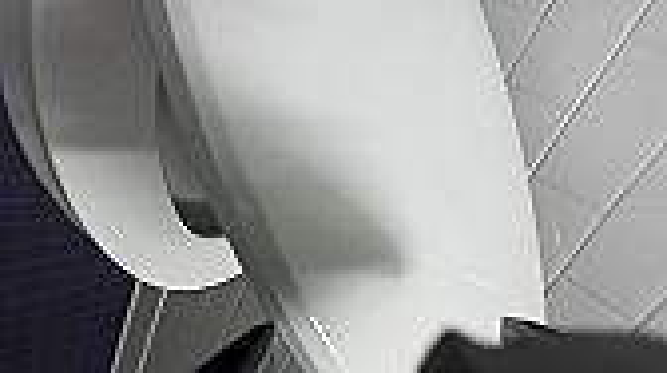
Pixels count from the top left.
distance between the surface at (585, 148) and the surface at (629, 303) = 6.6 inches.
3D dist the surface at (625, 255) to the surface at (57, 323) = 43.3 inches.
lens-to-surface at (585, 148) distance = 15.1 inches.
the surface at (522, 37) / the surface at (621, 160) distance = 6.8 inches.
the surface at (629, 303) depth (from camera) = 14.3 inches.
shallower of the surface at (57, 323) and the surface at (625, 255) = The surface at (625, 255).
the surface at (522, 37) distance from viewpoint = 16.2 inches.
